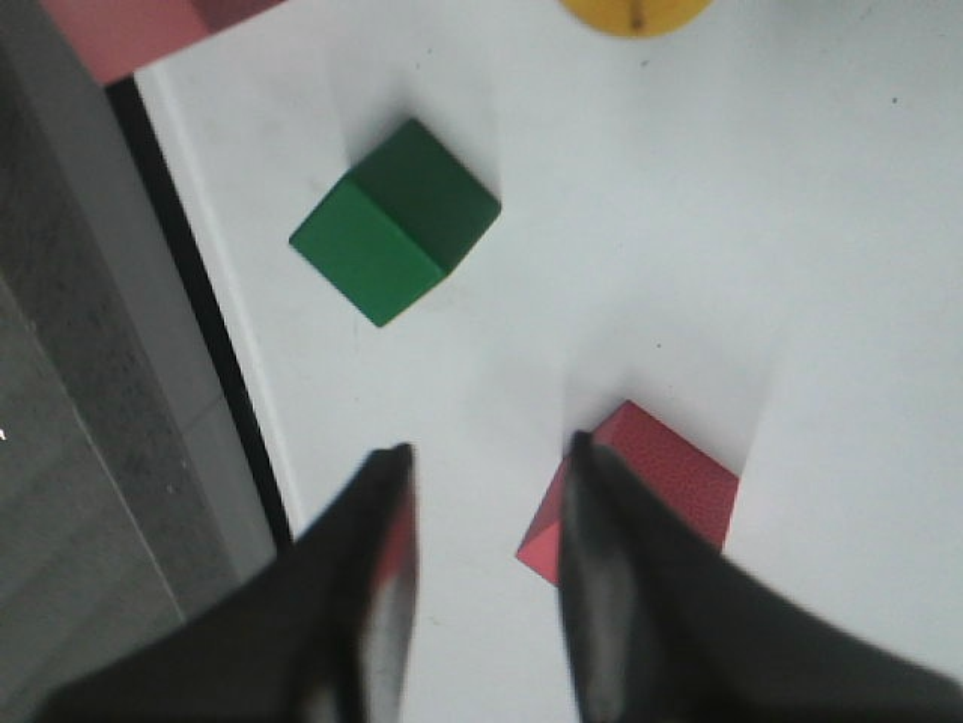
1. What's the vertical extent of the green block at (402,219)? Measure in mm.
51
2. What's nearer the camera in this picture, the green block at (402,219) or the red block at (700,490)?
green block
